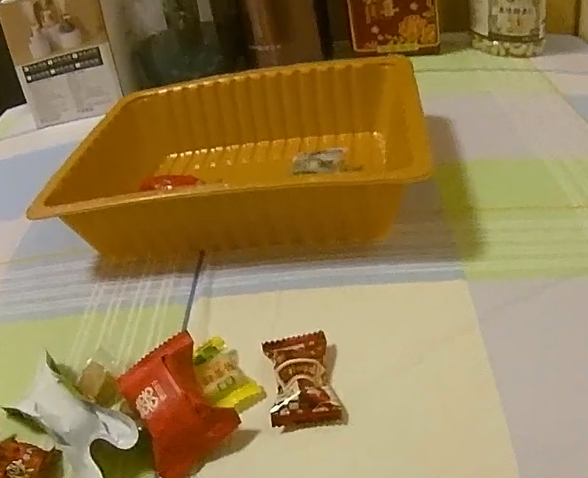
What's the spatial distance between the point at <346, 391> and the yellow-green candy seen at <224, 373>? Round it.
About 6cm.

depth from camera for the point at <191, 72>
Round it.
About 65cm.

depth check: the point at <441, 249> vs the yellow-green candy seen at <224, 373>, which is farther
The point at <441, 249>.

